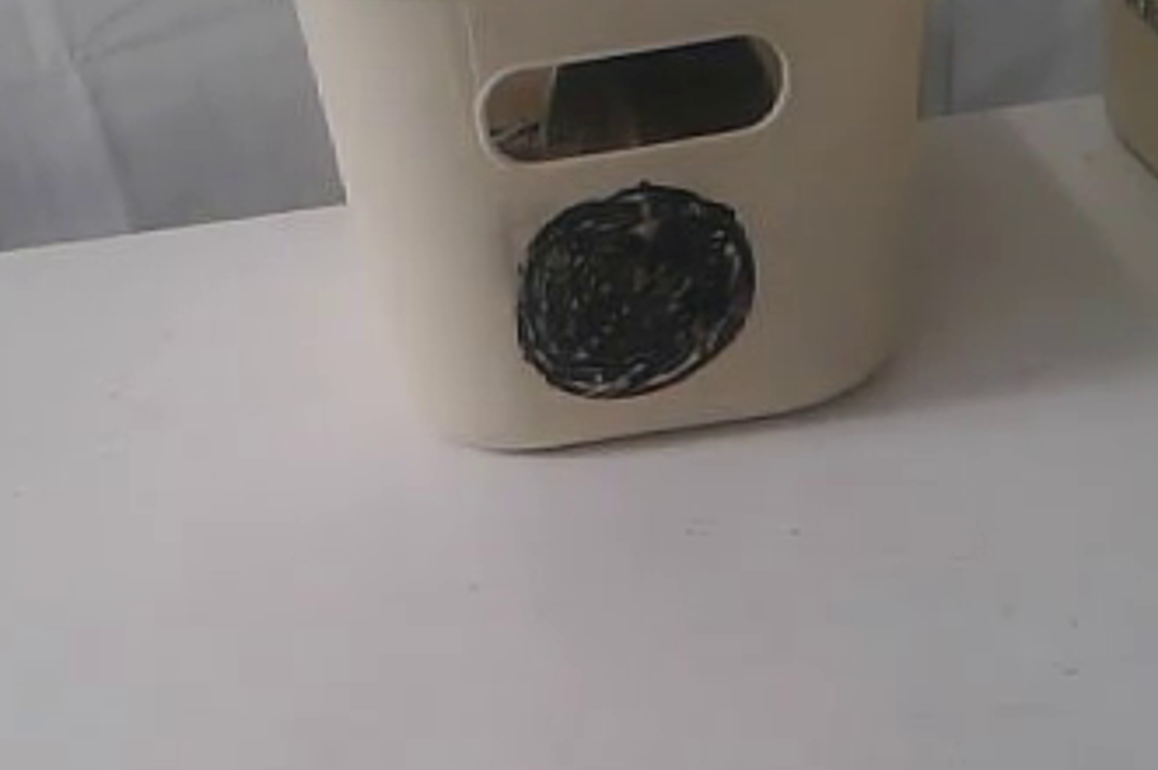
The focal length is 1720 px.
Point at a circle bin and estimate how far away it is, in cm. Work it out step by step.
Pixel: (690, 264)
Endpoints: (337, 145), (914, 145)
Size in pixels = 914 - 337 = 577 px
True size ≈ 15.8 cm
Depth = focal length × true size / size in pixels = 1720 × 15.8 / 577 = 47.1 cm
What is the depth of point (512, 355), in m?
0.486
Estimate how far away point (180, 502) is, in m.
0.526
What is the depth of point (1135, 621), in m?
0.410
